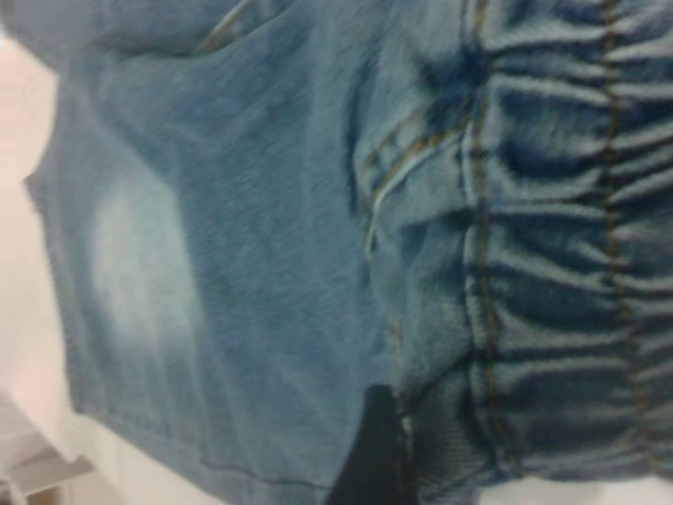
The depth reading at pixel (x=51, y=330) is 48 centimeters.
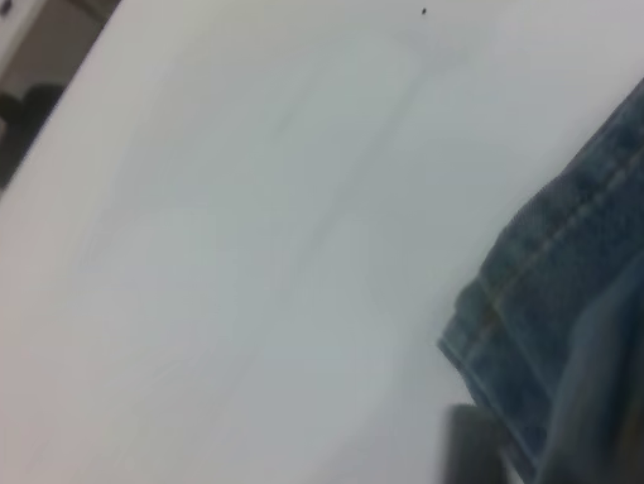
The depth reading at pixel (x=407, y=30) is 36 centimeters.
